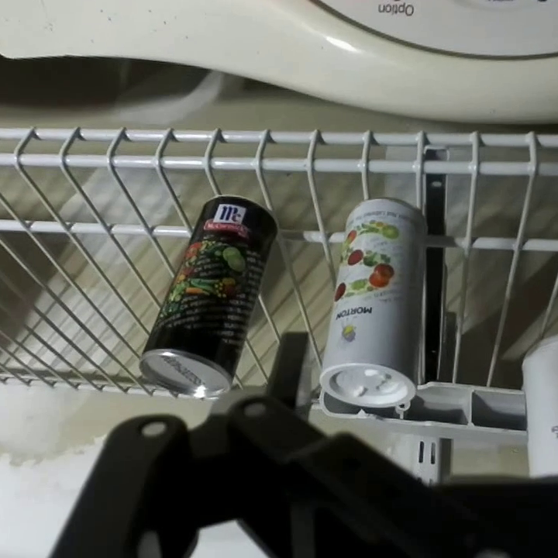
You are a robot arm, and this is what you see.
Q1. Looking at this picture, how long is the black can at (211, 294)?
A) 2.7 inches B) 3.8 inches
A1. B) 3.8 inches

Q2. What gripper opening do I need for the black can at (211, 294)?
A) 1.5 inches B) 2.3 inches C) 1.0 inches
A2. A) 1.5 inches

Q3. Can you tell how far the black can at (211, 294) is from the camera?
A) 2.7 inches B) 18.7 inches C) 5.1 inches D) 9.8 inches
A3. D) 9.8 inches

